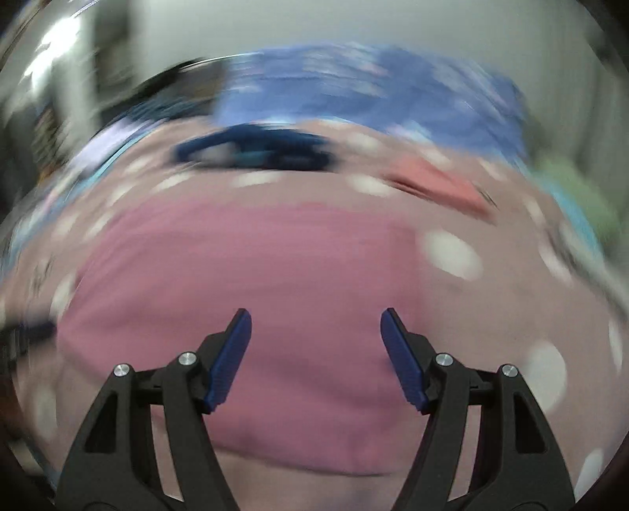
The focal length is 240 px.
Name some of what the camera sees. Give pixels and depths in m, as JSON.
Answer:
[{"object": "salmon-coloured cloth", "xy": [436, 185], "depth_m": 0.374}]

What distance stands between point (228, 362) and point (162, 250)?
24.2cm

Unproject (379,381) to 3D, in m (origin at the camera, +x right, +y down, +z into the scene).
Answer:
(0.048, 0.099, 0.157)

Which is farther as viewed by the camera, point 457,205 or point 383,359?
point 457,205

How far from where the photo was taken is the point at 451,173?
0.538 meters

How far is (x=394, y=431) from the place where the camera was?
0.430ft

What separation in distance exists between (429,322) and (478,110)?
3.575ft

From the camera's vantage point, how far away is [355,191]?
35.4cm

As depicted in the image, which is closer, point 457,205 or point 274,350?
point 274,350

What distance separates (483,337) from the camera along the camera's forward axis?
17.2cm

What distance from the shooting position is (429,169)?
53.1 centimetres

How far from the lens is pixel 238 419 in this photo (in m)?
0.134

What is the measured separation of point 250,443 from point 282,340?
0.090 meters

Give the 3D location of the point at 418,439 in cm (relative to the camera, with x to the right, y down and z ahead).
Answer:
(7.6, 13.9, 12.4)

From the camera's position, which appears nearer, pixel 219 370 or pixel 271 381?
pixel 219 370

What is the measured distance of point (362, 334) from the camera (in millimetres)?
189

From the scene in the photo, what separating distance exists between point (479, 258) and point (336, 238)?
0.586 feet

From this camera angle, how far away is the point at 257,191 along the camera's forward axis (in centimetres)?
36.6
